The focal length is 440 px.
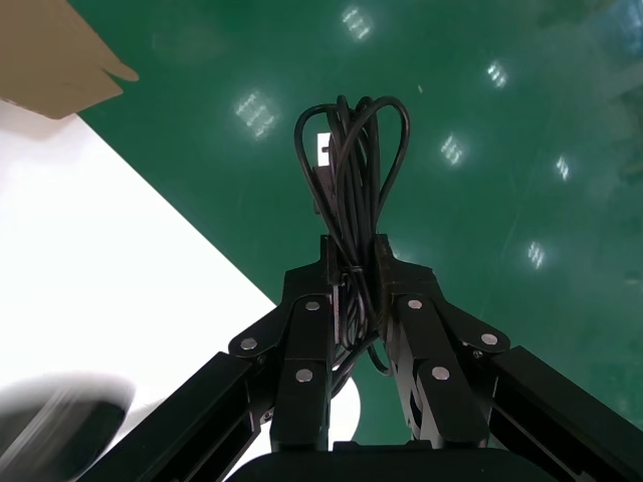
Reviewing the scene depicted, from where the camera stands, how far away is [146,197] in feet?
1.485

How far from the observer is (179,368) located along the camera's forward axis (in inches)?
17.08

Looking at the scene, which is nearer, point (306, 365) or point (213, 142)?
point (306, 365)

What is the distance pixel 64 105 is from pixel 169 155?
4.54 inches

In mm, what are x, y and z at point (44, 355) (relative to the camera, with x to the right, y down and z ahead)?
(-236, 98, 373)

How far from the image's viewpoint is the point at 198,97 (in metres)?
0.547

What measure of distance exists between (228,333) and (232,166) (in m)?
0.214

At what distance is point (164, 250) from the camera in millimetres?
452

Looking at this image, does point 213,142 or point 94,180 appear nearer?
point 94,180

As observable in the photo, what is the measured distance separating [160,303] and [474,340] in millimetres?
391

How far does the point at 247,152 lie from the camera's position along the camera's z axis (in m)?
0.576

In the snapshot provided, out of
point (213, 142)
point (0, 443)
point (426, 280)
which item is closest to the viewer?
point (426, 280)

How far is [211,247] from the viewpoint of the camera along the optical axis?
1.577 ft

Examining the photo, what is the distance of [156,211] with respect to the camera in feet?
1.493

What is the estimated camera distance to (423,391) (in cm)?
8.4

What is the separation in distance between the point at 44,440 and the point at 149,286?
0.500 ft

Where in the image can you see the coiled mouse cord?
(351, 152)

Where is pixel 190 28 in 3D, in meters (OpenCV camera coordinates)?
(-0.166, -0.269, 0.557)
